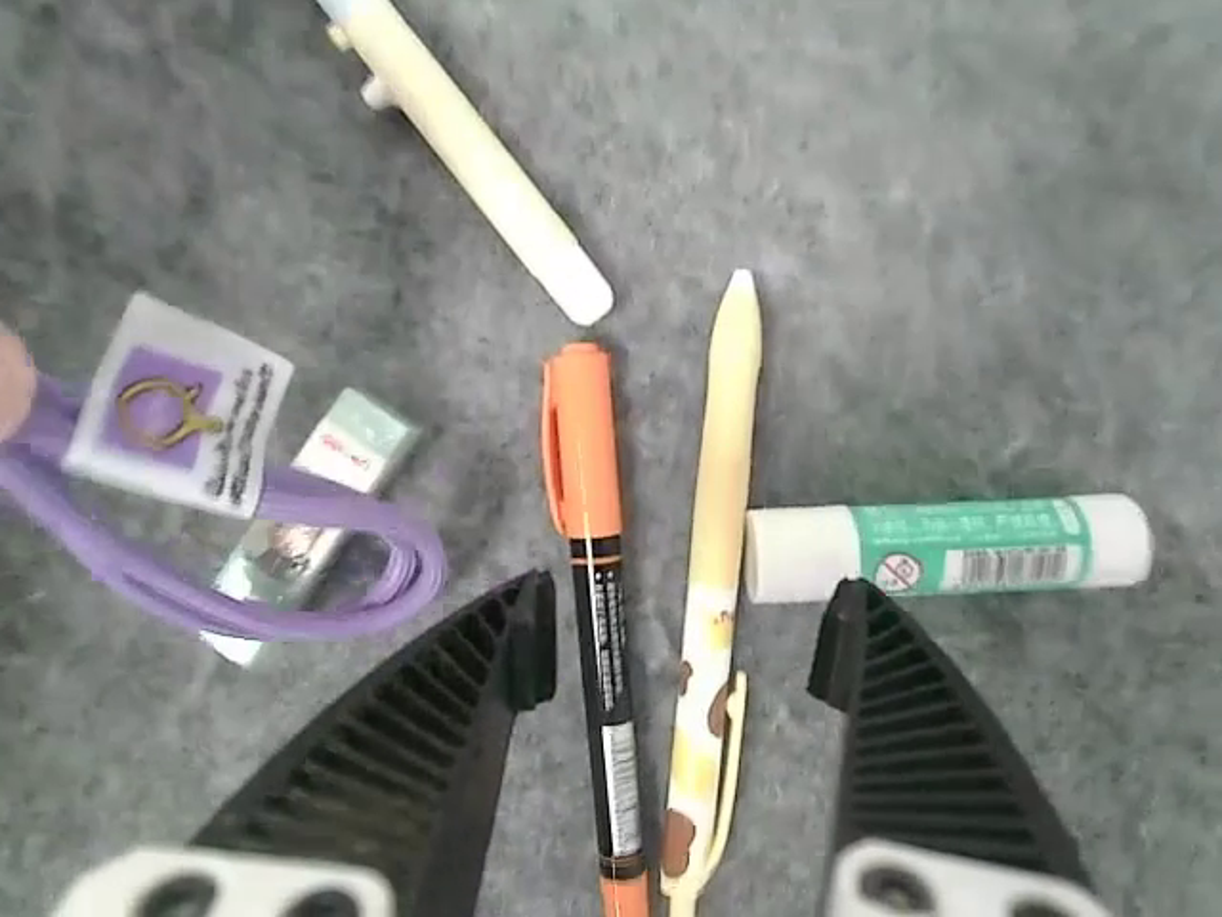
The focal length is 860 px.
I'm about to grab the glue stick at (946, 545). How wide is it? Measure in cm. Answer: 1.9 centimetres.
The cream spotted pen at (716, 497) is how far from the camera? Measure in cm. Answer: 18.5 centimetres.
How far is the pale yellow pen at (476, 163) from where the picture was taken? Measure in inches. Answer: 7.3 inches.
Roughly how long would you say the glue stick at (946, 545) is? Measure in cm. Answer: 8.4 centimetres.
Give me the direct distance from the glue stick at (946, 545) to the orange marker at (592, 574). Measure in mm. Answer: 74 millimetres.
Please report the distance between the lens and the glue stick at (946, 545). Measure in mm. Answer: 177 millimetres.
